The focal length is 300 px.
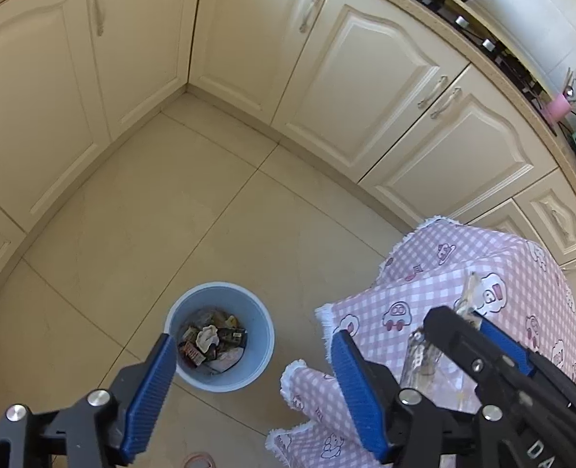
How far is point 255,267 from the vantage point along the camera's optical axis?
0.970m

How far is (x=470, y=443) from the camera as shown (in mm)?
59

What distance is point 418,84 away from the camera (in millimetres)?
721

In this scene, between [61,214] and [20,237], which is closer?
[20,237]

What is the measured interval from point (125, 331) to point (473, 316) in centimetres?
87.2

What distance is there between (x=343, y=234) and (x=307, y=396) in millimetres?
737

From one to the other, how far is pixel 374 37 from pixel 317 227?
0.688 metres

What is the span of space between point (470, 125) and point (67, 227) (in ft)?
4.258

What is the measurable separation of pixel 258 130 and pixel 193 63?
396mm

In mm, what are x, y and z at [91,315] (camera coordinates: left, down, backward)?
(583, 235, -735)

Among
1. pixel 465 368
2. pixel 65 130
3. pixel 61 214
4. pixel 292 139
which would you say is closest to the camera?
pixel 465 368

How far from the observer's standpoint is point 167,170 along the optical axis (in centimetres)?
100.7

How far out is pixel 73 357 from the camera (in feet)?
2.181

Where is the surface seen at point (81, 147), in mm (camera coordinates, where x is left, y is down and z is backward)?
(619, -285, -739)

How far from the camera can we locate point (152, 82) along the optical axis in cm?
88.2

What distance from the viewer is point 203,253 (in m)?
0.930

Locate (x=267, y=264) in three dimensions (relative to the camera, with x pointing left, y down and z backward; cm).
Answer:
(6.8, 10.0, -98.7)

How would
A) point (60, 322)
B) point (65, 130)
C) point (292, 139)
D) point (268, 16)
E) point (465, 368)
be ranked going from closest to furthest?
point (465, 368)
point (65, 130)
point (60, 322)
point (268, 16)
point (292, 139)

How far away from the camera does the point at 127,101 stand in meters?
0.823

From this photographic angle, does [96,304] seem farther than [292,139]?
No

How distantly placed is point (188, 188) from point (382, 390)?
3.341ft

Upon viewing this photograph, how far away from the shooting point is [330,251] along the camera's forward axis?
3.563 feet

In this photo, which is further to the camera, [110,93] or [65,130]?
[110,93]
